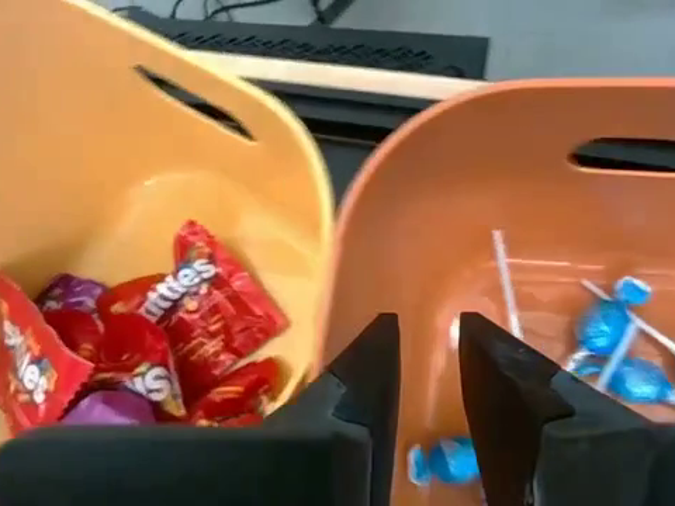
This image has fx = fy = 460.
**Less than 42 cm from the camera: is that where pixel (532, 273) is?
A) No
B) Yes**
B

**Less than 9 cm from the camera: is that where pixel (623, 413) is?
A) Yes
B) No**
A

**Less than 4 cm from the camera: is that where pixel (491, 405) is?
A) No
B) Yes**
A

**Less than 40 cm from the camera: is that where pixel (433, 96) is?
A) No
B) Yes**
B

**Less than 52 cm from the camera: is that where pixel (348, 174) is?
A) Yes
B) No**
A

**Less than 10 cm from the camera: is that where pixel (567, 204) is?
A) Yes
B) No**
B

